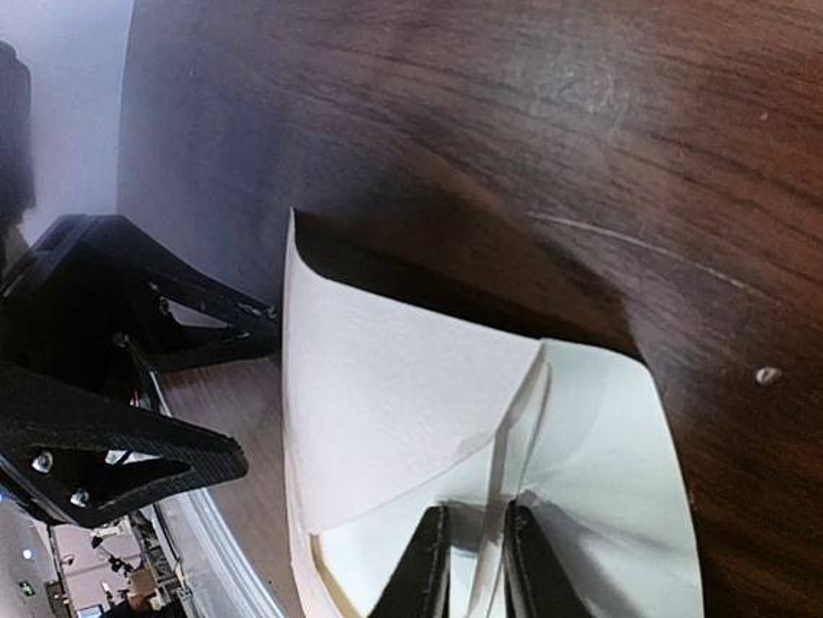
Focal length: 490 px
| the envelope at (419, 402) forward separation from the gripper tips along the approach axis (mm) | 20 |
| vertical aim offset for the envelope at (419, 402), gripper frame (mm; positive means up) | 20 |
